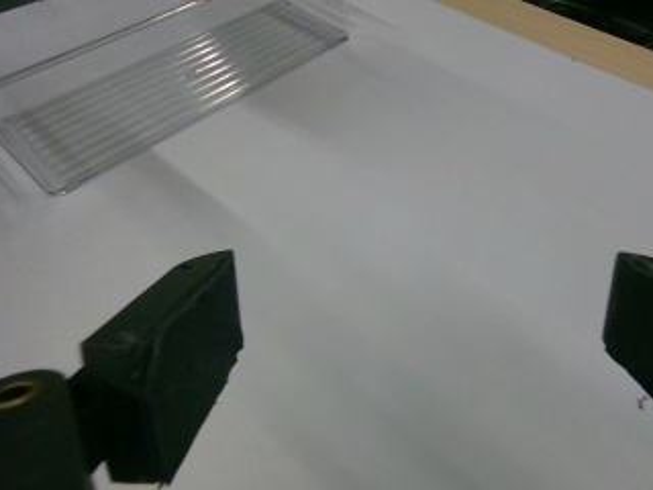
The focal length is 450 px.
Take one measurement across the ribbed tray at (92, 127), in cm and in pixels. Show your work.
Real size ≈ 24.5 cm
Edge pixels: (24, 159), (330, 26)
Apparent size = √((330 − 24)² + (159 − 26)²) = 334 px
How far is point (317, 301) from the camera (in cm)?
22.6
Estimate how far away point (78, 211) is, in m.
0.26
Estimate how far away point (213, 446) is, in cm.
18.5
